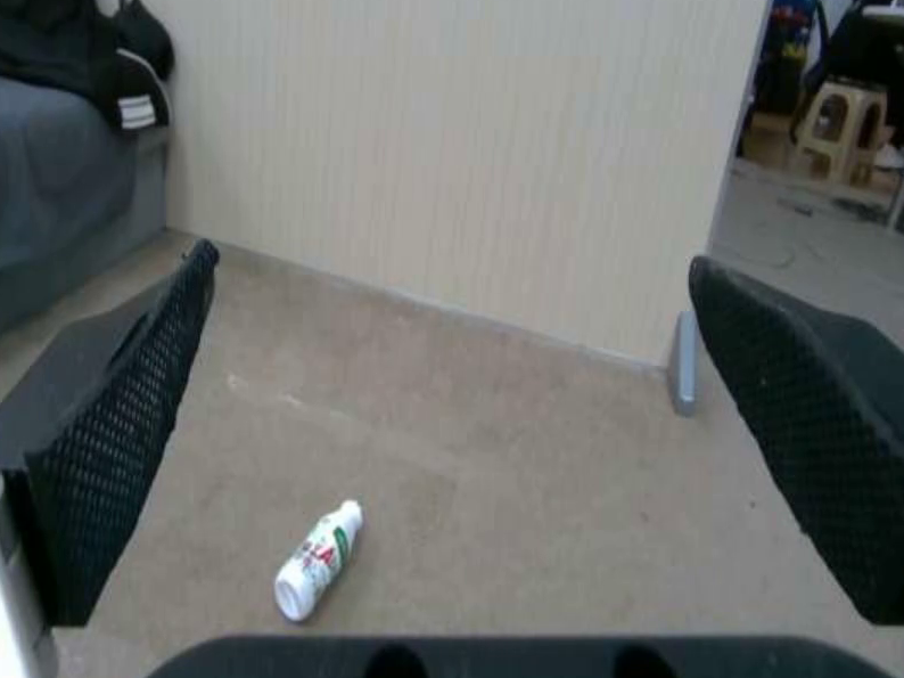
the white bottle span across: 5 cm
